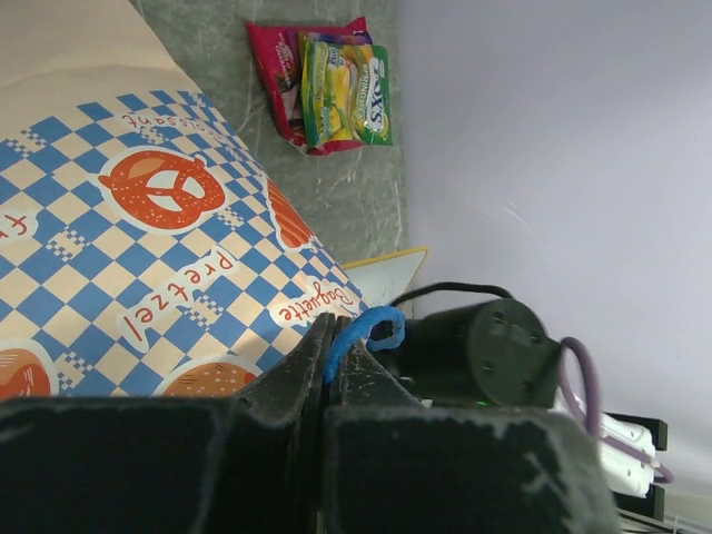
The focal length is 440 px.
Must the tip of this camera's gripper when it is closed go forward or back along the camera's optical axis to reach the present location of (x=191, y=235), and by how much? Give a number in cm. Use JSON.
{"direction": "forward", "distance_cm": 4.2}

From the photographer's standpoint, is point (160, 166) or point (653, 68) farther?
point (653, 68)

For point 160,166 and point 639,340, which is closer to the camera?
point 160,166

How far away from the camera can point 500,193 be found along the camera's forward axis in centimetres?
82.7

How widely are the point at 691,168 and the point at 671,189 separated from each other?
1.50 inches

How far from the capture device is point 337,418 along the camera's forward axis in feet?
0.114

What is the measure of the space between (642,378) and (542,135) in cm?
46.2

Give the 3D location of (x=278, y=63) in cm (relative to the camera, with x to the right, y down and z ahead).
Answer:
(-9.3, -25.3, 53.2)

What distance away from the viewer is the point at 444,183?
2.914ft

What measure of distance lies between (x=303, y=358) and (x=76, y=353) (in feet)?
0.340

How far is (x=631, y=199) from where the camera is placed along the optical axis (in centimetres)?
70.6

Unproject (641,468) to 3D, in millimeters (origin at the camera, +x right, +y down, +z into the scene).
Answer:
(255, 177, 384)

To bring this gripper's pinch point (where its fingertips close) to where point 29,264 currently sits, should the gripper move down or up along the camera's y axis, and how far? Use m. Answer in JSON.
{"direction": "up", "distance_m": 0.021}

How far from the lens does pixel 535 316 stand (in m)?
0.234

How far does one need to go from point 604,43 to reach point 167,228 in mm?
769

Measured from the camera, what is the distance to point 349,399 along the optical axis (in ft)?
0.259

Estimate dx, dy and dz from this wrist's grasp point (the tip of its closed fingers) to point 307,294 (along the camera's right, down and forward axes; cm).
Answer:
(-2.3, -0.7, 5.6)

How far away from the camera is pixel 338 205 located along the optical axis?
0.705m

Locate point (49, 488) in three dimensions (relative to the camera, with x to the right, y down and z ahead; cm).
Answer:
(-2.2, 1.6, 3.1)

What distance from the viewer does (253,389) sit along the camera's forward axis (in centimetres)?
8.5

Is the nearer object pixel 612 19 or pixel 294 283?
pixel 294 283

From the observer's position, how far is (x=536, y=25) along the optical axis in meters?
0.734

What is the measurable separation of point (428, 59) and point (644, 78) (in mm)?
376

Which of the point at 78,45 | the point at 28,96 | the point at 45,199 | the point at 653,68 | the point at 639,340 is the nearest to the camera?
the point at 45,199

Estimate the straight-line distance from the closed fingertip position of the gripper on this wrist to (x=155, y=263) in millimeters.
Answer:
91

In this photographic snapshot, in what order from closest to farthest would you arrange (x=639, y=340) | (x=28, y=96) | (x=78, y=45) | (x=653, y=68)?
(x=28, y=96)
(x=78, y=45)
(x=653, y=68)
(x=639, y=340)

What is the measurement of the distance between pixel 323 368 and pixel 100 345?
0.347 ft
